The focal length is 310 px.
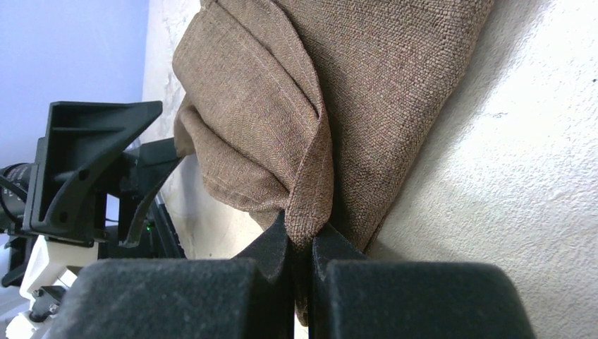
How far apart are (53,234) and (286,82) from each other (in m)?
0.201

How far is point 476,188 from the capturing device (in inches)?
3.75

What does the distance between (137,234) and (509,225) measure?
0.307 m

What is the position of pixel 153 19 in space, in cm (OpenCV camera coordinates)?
(-23.3, -23.8, 46.5)

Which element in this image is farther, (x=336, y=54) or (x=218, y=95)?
(x=218, y=95)

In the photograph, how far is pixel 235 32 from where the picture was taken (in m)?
0.194

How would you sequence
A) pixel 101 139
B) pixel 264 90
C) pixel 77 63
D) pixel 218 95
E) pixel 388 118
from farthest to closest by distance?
pixel 77 63 > pixel 101 139 > pixel 218 95 > pixel 264 90 > pixel 388 118

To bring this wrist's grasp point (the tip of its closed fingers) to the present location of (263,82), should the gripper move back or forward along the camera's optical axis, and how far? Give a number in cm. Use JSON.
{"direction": "forward", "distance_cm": 1.9}

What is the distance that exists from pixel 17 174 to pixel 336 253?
0.966 ft

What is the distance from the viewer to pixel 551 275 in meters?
0.080

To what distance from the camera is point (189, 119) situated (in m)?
0.230

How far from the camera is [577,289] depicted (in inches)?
3.00

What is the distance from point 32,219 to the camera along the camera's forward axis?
8.00 inches

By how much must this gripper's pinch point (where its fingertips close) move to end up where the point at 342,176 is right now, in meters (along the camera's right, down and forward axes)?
(0.017, -0.015, -0.021)

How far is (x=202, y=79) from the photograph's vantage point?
0.218m

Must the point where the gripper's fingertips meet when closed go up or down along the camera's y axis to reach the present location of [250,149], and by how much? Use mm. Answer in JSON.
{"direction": "up", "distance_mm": 29}

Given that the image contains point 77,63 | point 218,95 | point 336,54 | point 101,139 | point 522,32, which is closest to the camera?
point 522,32

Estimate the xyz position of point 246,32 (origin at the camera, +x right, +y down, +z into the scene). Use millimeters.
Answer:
(-36, -87, 187)

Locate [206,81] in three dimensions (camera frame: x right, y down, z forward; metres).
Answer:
(-0.069, -0.065, 0.214)

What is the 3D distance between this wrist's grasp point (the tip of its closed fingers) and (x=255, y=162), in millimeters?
40

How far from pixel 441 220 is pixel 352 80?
6.4 centimetres

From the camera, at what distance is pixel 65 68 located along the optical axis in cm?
50.7

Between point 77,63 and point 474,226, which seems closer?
point 474,226

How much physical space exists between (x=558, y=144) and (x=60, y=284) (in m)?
0.314

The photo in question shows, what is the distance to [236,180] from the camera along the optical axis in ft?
0.571

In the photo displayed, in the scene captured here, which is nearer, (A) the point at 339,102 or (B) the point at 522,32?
(B) the point at 522,32

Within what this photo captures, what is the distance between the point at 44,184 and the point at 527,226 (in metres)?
0.276
